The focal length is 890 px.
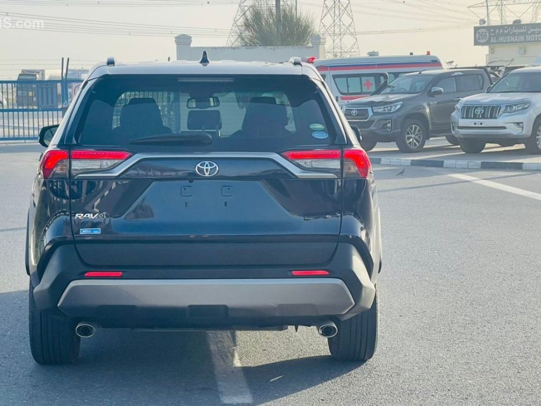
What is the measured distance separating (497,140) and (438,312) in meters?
13.9

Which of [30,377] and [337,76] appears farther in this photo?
[337,76]

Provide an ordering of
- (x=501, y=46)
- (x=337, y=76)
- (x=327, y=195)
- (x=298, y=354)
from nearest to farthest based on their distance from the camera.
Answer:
(x=327, y=195) → (x=298, y=354) → (x=337, y=76) → (x=501, y=46)

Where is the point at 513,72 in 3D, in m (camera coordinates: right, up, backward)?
(5.68, 3.05, -20.89)

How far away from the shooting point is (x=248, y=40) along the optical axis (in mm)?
58701

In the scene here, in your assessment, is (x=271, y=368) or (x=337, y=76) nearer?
(x=271, y=368)

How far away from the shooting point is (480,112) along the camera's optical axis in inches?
765

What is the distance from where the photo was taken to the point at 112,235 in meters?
4.19

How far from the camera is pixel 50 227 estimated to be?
4269 millimetres

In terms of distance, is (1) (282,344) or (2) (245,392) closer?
(2) (245,392)

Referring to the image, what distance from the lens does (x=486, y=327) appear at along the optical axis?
588cm

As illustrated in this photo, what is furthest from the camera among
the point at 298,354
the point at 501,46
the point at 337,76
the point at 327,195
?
the point at 501,46

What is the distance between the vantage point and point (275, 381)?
4.78 metres

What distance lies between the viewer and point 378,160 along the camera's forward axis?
19.4 metres

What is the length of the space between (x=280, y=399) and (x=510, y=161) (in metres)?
14.3

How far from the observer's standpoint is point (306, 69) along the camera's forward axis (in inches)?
185

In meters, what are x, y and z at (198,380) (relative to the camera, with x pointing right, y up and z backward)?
(-0.39, -0.96, -4.77)

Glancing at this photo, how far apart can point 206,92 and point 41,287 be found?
1264mm

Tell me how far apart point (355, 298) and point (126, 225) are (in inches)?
46.0

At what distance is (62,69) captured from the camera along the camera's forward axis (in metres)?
27.0

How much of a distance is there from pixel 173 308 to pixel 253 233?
20.5 inches

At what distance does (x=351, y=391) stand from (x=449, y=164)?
552 inches

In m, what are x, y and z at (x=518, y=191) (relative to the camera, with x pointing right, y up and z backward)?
(3.78, 0.18, -13.66)
